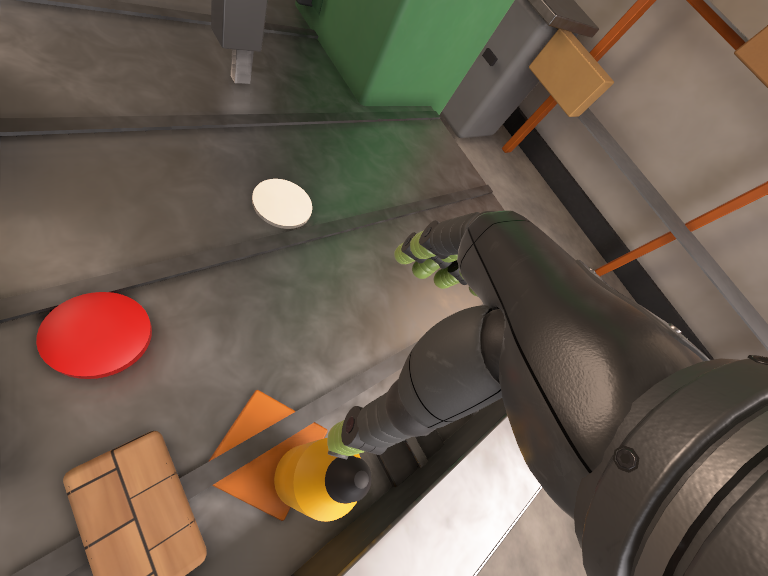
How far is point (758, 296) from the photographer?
2.261 m

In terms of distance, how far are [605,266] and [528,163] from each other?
1.138 metres

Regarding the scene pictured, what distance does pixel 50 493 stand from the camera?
0.321 meters

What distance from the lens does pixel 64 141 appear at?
1.545 ft

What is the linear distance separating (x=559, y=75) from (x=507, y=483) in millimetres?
2478

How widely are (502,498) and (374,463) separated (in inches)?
6.63

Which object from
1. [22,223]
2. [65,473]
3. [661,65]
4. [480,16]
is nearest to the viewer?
[65,473]

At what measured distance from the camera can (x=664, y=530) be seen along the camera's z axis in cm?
4.9

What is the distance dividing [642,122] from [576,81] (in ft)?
2.676

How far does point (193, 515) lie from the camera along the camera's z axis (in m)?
0.350

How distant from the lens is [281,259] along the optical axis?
53.5 cm

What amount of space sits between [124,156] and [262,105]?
277mm

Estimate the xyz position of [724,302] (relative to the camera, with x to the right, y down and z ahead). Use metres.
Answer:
(2.445, 0.104, 2.402)

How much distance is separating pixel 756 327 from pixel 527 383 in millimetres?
2818

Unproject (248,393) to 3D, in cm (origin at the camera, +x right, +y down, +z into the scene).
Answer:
(-17.5, 13.6, 43.1)

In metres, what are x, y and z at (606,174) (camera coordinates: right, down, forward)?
(1.798, -0.917, 2.702)

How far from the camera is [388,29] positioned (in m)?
0.673

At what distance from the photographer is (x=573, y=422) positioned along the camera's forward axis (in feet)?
0.218

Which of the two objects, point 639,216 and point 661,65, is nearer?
point 661,65

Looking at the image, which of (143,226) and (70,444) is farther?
(143,226)

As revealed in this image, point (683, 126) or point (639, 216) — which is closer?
point (683, 126)

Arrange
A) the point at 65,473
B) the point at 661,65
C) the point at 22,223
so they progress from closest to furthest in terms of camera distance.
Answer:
the point at 65,473
the point at 22,223
the point at 661,65

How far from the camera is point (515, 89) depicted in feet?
7.992
